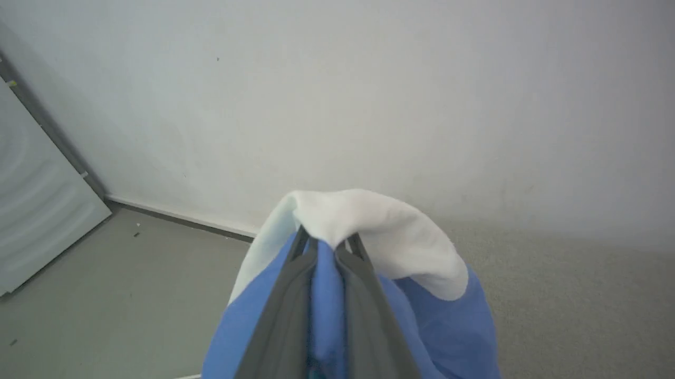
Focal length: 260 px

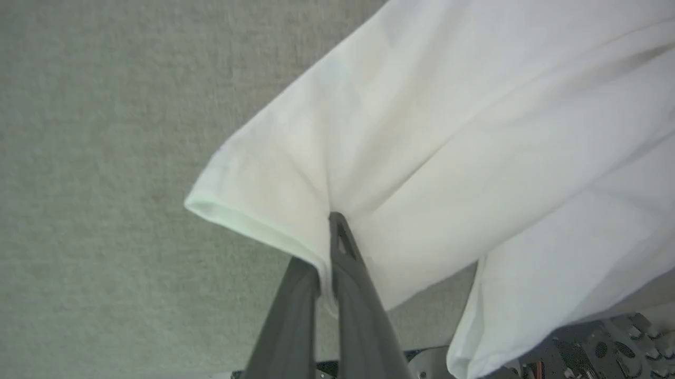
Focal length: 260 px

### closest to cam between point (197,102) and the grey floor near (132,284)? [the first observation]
Point (197,102) is closest.

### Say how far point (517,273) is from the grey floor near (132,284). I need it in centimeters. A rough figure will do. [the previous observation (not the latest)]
About 111 cm.

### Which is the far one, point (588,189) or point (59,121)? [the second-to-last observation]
Looks like point (59,121).

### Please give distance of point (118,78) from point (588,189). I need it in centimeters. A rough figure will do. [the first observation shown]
Close to 113 cm.

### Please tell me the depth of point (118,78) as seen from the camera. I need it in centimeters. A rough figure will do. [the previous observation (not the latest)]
Roughly 72 cm from the viewpoint.

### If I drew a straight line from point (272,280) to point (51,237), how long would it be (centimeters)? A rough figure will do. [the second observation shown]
It comes to 10 cm.

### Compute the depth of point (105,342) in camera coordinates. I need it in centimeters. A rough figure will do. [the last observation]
Depth: 13 cm.

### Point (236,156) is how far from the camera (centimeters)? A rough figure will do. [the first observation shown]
Somewhere near 71 cm.

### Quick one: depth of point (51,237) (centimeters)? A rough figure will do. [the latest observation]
Point (51,237) sits about 11 cm away.

